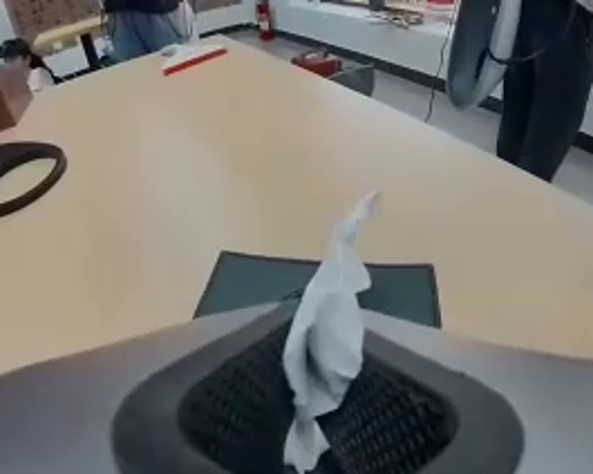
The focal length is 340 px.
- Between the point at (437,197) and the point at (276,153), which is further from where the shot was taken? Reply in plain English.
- Farther: the point at (276,153)
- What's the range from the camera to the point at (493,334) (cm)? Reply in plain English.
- About 21.2 cm from the camera.
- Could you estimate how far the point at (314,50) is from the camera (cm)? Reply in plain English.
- The point at (314,50) sits about 290.1 cm away.
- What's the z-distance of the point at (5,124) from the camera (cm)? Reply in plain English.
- 50.9 cm.
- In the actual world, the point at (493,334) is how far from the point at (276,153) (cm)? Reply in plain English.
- 27.8 cm or so.
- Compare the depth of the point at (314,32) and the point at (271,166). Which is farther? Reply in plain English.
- Probably the point at (314,32).
